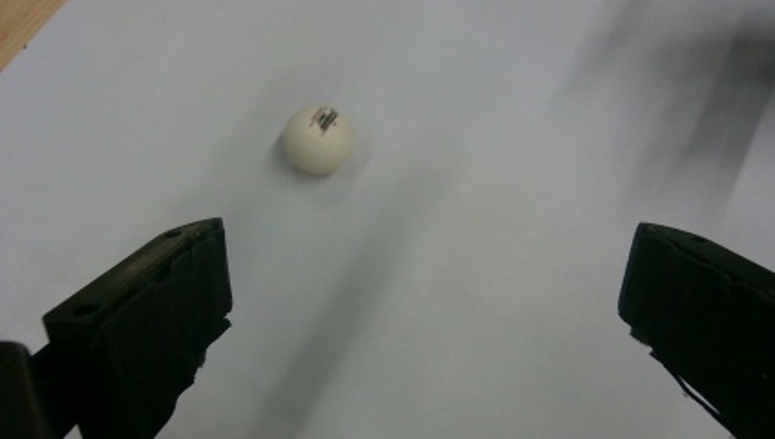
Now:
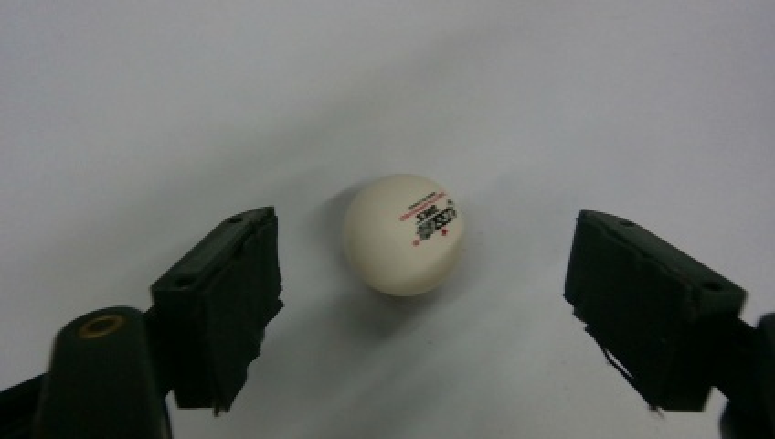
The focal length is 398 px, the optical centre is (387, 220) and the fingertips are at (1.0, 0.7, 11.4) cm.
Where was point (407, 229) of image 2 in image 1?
[316, 129]
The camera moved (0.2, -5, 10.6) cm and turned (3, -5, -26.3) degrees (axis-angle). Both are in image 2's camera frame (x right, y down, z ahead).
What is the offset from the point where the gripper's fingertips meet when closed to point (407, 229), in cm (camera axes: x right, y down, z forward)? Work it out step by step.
Match in image 1: (316, 129)
Lens distortion: small
With the camera's turn undone = (316, 129) rotated by (-3, 5, 26.3) degrees = (393, 137)
Disparity in y = 137 - 229 = -92 px
Pixels from centre = 137 - 220 = -83 px
Depth = (focal length * move down - pixels from centre * move ahead) / disparity = (398 * (-5) - (-83) * 10.6) / (-92) = (-1990 - (-879.8)) / (-92) = -1110.2 / (-92) = 12.1 cm
Right of the camera = (x - centre x) * depth / focal length = (407 - 387) * 12.1 / 398 = 0.6 cm
Down from the camera = (y - centre y) * depth / focal length = (229 - 220) * 12.1 / 398 = 0.3 cm
Offset = (right, down, depth) - fingertips = (0.6, 0.3, 12.1) - (1.0, 0.7, 11.4) = (-0.4, -0.4, 0.7) cm
Between the fingers? maybe
